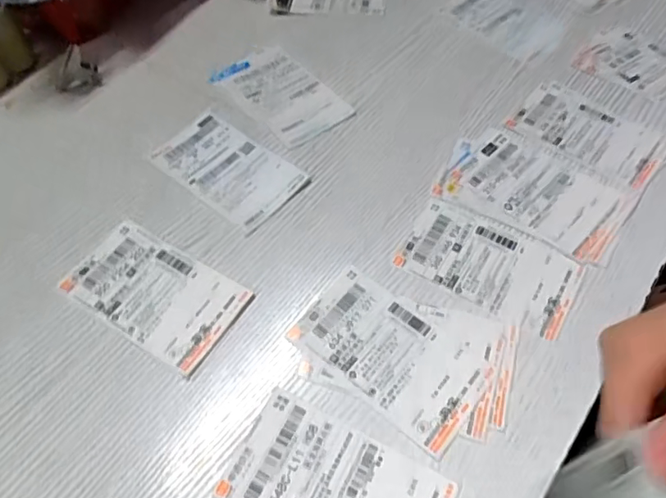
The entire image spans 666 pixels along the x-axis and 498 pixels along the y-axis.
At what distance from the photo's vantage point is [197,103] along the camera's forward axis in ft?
1.652

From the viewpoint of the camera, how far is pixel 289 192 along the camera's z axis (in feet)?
1.456

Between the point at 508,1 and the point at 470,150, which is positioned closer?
the point at 470,150

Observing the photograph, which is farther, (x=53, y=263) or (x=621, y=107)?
(x=621, y=107)

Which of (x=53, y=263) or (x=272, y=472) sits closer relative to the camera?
(x=272, y=472)

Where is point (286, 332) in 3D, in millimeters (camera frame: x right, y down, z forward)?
(-33, 60, 375)

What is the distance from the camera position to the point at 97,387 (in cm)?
35.8

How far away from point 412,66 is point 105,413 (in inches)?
16.14

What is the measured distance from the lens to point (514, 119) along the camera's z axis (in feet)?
1.604

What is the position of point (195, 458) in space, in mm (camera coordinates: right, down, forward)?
(-86, 131, 331)

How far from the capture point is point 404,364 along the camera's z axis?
362mm

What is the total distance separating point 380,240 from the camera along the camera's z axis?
418 mm

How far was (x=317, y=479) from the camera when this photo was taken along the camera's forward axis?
0.324 meters

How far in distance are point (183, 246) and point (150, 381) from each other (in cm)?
10.9

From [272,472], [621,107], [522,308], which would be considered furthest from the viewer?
[621,107]

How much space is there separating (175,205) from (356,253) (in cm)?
15.6

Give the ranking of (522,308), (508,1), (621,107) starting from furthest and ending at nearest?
(508,1) → (621,107) → (522,308)

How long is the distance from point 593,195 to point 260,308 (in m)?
0.287

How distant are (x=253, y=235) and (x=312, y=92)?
172 millimetres

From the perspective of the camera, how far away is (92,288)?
39.7 centimetres

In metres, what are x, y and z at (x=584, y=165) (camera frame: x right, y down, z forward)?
(0.216, -0.072, 0.455)

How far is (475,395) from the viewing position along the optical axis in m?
0.348
